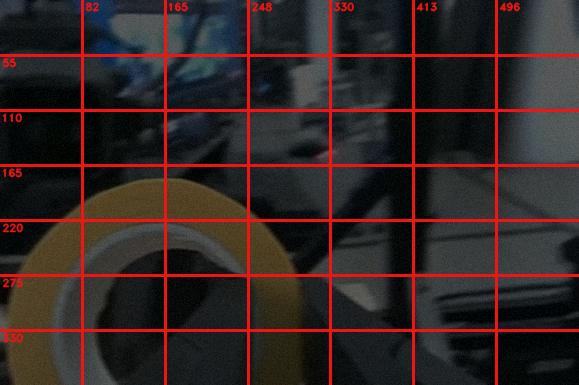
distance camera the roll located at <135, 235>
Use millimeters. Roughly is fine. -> 112mm.
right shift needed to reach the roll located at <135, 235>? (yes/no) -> No.
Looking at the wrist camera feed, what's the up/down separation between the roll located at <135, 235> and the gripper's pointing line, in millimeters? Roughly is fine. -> 11mm up.
